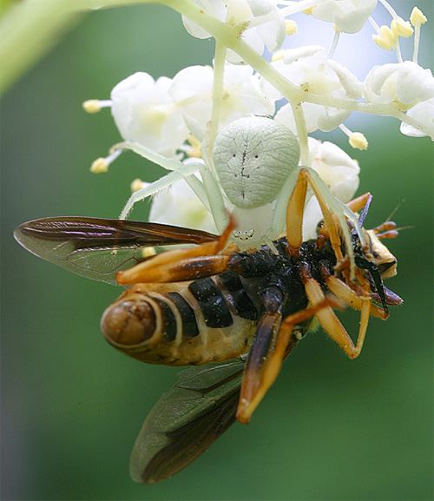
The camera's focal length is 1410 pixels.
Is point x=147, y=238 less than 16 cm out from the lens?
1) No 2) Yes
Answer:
2)
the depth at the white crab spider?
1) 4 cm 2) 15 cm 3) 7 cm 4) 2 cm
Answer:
3)
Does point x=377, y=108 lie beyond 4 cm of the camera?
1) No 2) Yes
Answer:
2)
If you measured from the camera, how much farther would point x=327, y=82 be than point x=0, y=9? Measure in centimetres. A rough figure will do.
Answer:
2 cm.
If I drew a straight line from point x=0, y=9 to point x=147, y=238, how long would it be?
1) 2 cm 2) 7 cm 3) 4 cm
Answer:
1)
